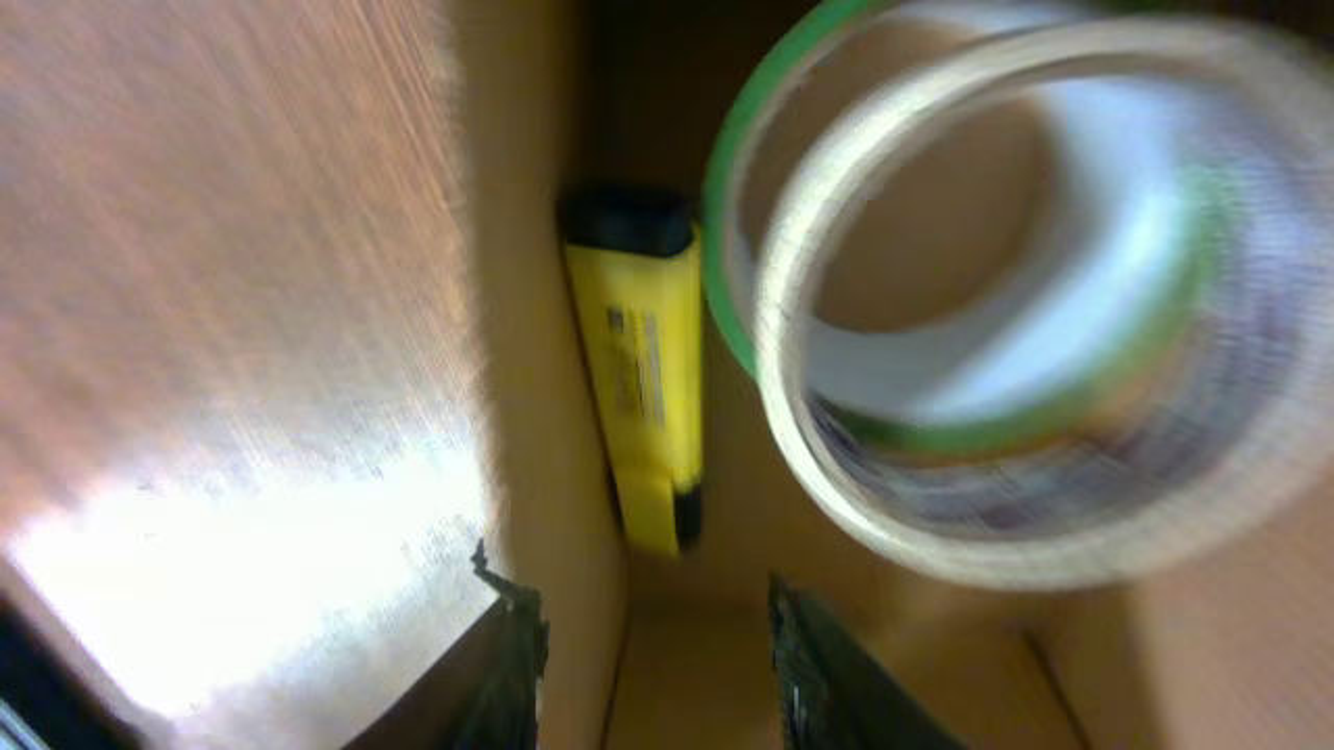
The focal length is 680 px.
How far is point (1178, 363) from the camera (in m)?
0.125
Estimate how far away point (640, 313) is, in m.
0.148
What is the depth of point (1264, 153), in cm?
10.4
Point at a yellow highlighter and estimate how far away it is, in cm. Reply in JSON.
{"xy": [632, 236], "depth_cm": 13.9}
